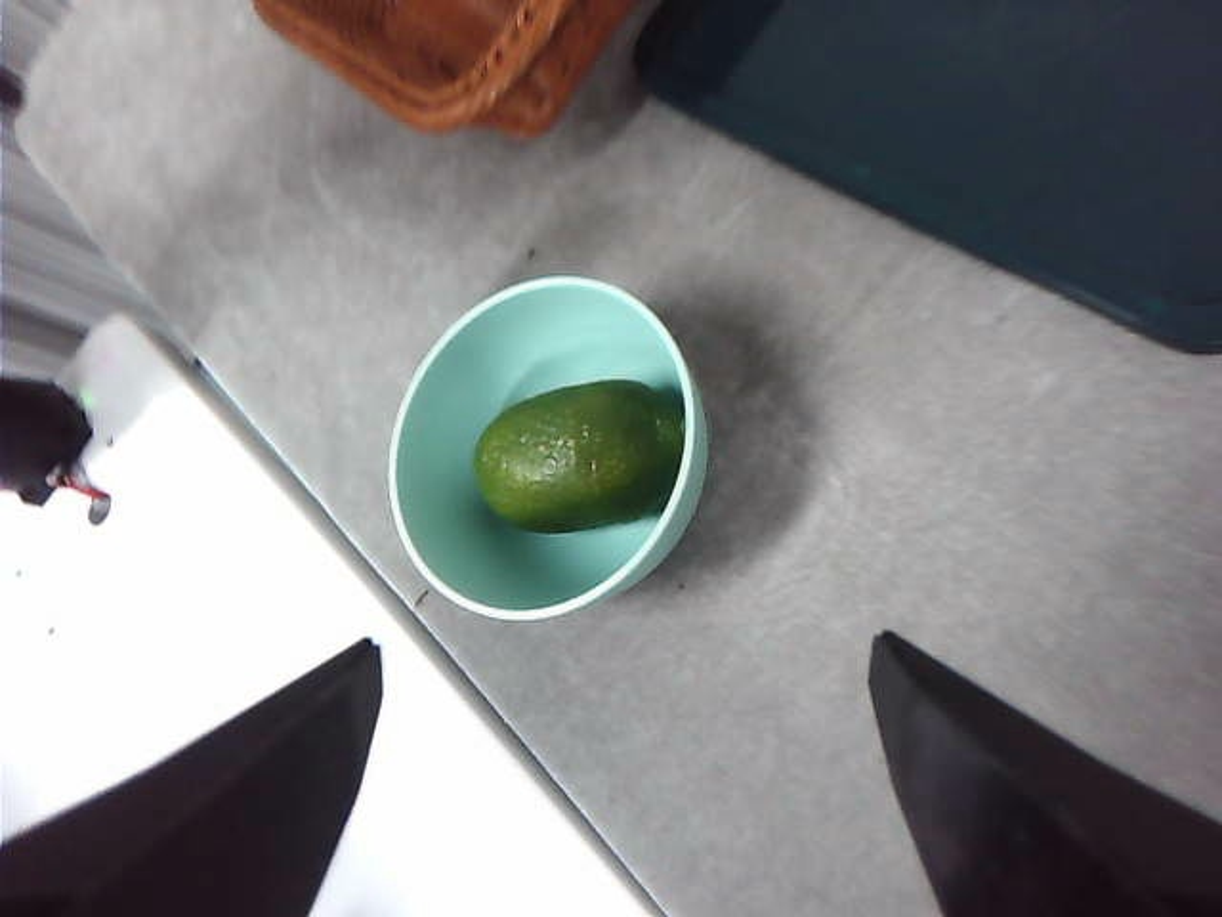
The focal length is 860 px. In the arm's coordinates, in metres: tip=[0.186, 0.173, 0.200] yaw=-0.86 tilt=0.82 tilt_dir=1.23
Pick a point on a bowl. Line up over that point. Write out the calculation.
Bowl: pixel (443, 503)
Spot straight below the gripper: (891, 708)
Offset right in the picture ≈ -0.144 m
Offset up in the picture ≈ 0.072 m
Picture right, in the arm's axes = (cos(yaw), sin(yaw)) = (cos(-0.86), sin(-0.86)) = (0.652, -0.758)
Picture up, in the arm's axes = (-sin(yaw), cos(yaw)) = (0.758, 0.652)
Move = offset right × picture right + offset up × picture up = -0.144 × (0.652, -0.758) + 0.072 × (0.758, 0.652) = (-0.039, 0.156) m
Goal = tip + move = (0.186, 0.173) + (-0.039, 0.156) = (0.147, 0.329) m
Length of the move = √((-0.039)² + 0.156²) = 0.161 m
Lined up before the move (within 0.02 m)? 0.161 ≥ 0.02, so no
